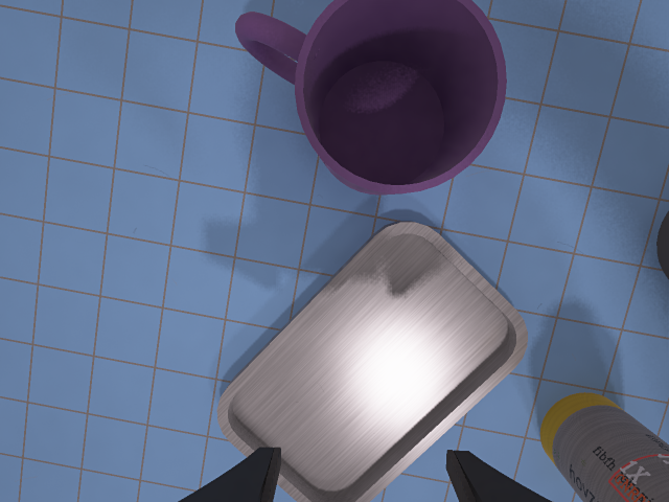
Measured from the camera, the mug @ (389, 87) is 219 millimetres away.
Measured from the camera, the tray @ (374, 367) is 240 millimetres away.
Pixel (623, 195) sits 226 millimetres from the camera.
